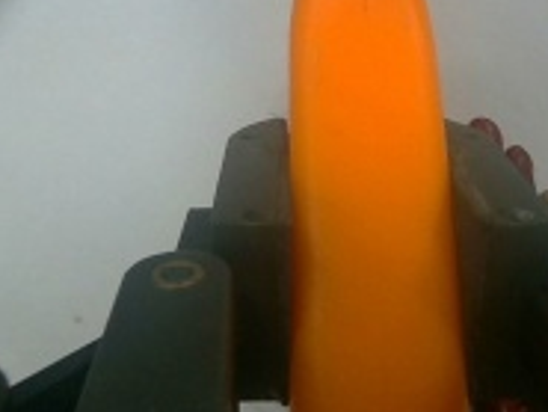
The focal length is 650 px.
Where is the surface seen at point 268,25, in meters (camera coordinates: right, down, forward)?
(-0.001, -0.050, 0.176)

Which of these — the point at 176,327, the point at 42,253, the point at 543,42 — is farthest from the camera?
the point at 42,253

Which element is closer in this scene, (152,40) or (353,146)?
(353,146)

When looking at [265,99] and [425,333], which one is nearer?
[425,333]

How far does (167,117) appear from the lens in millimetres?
177

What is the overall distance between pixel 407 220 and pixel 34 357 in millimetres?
129

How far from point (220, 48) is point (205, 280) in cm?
11.7

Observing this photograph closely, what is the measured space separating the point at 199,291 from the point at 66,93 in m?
0.133

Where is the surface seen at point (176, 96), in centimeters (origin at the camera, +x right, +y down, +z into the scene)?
(-2.7, -3.0, 17.7)

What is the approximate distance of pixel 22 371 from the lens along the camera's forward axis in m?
0.169

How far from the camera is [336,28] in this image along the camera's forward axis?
7.6 centimetres

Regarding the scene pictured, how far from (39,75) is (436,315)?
0.153 metres

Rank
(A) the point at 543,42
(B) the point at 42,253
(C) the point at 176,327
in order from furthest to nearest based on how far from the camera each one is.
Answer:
(B) the point at 42,253
(A) the point at 543,42
(C) the point at 176,327

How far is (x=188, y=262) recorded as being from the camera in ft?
0.251

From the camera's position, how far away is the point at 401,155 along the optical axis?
0.073m

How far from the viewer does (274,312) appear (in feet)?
0.248

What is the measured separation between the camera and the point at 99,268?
0.563ft

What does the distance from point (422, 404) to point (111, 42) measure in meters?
0.147

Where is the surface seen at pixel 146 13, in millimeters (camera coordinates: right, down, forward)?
(-37, -56, 186)

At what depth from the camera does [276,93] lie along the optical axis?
170 millimetres

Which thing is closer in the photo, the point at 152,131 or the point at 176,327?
the point at 176,327

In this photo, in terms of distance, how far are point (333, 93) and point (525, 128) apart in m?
0.095

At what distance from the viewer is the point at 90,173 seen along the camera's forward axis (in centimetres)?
17.8
